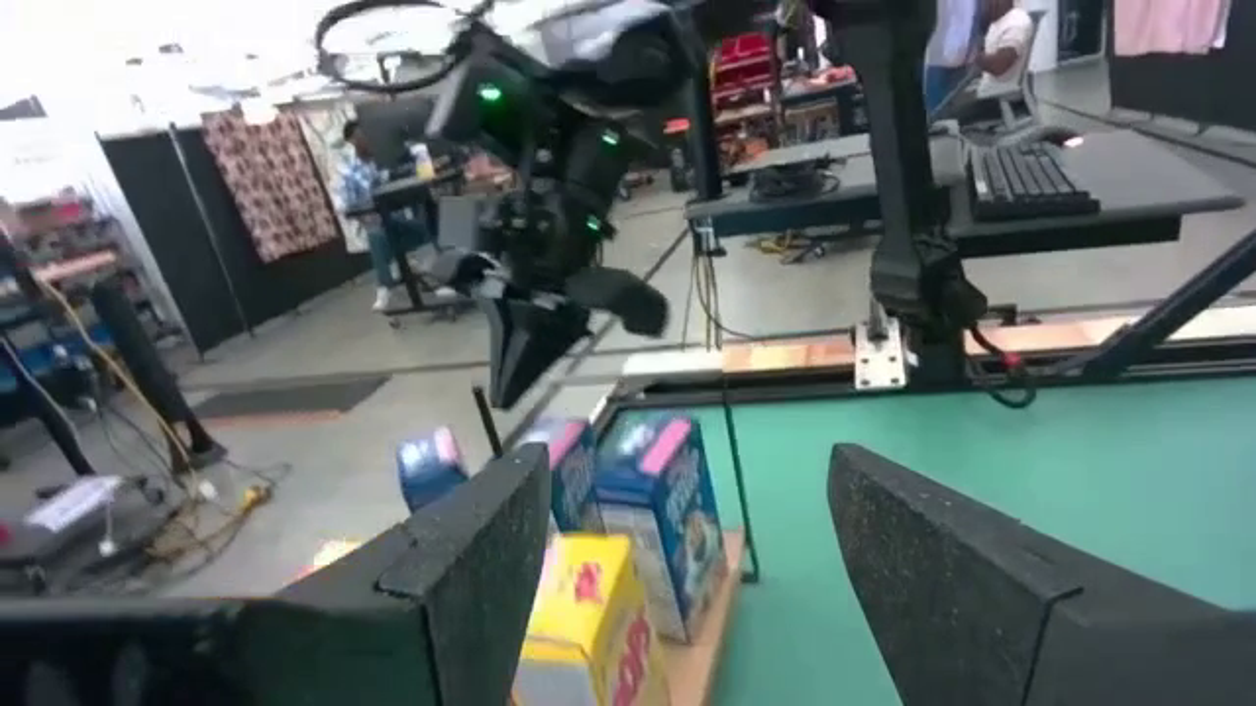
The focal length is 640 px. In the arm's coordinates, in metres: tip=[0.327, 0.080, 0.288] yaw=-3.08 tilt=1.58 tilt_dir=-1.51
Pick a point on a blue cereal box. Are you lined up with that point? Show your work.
Blue cereal box: at (652, 483)
Where the gripper would land if lowered straight down: below the image
Offset right in the image ≈ -0.026 m
Offset up in the image ≈ 0.207 m
Image right, in the arm's axes = (cos(yaw), sin(yaw)) = (cos(-3.08), sin(-3.08)) = (-0.998, -0.062)
Image up, in the arm's axes = (-sin(yaw), cos(yaw)) = (0.062, -0.998)
Move = offset right × image right + offset up × image up = -0.026 × (-0.998, -0.062) + 0.207 × (0.062, -0.998) = (0.039, -0.205) m
Target = tip + move = (0.327, 0.080) + (0.039, -0.205) = (0.366, -0.125) m
Length of the move = √(0.039² + (-0.205)²) = 0.209 m
Lined up (within 0.02 m)? 0.209 ≥ 0.02, so no
